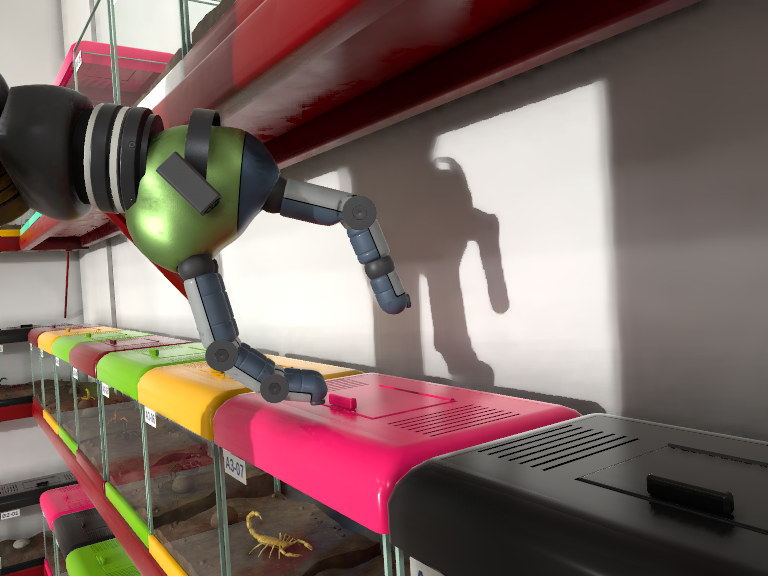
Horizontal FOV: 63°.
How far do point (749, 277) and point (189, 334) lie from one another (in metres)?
0.89

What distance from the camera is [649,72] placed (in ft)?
1.11

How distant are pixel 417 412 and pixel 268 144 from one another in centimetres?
39.5

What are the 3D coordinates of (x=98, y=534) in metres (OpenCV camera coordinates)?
(-0.580, 0.501, 1.277)

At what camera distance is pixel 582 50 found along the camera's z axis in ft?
1.22

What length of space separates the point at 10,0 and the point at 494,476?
6.582ft

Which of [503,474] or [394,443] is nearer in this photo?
[503,474]

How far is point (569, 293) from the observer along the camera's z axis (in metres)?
0.39

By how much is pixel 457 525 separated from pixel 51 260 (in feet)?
5.95

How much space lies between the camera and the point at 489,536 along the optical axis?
0.22m

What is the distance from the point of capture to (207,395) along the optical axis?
0.48m

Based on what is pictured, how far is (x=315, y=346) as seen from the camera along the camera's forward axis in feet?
2.21

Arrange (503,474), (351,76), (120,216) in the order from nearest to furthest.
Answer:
1. (503,474)
2. (351,76)
3. (120,216)

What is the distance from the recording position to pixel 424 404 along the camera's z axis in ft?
1.26

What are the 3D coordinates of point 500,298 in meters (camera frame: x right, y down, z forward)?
(0.082, 0.007, 0.441)

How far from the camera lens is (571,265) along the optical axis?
38.8cm

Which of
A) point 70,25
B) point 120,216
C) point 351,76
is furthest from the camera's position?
point 70,25

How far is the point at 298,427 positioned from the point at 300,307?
0.34 m

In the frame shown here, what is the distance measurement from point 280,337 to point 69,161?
1.453 ft

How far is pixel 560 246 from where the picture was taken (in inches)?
15.53

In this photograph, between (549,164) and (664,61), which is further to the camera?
(549,164)

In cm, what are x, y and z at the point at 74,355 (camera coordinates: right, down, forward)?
(-47.5, 10.3, 96.4)

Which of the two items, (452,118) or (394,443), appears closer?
(394,443)
